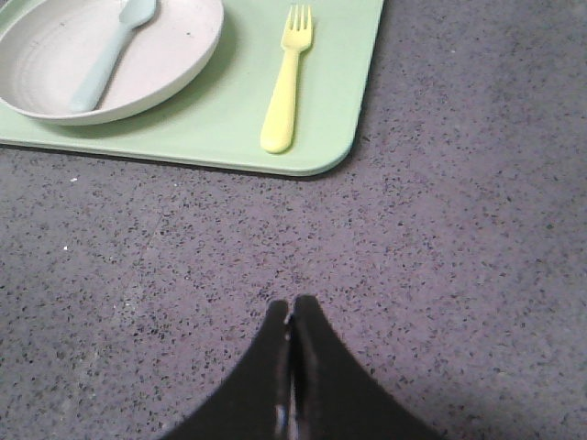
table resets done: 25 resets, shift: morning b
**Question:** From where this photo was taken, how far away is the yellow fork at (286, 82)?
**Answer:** In this image, the depth of the yellow fork at (286, 82) is roughly 34.4 cm.

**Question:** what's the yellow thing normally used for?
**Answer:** picking up food to eat

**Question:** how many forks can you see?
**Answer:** just one

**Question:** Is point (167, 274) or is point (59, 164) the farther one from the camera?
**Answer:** Of point (167, 274) and point (59, 164), the one farther from the camera is point (59, 164).

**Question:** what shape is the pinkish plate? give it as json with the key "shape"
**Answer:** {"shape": "round"}

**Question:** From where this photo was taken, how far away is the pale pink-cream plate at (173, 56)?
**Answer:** From where the picture was taken, the pale pink-cream plate at (173, 56) is about 38.4 cm away.

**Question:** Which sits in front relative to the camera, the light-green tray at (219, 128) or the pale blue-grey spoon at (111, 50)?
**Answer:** Weighing the light-green tray at (219, 128) against the pale blue-grey spoon at (111, 50) for camera distance, the nearer is the light-green tray.

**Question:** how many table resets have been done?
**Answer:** 25 resets have been done.

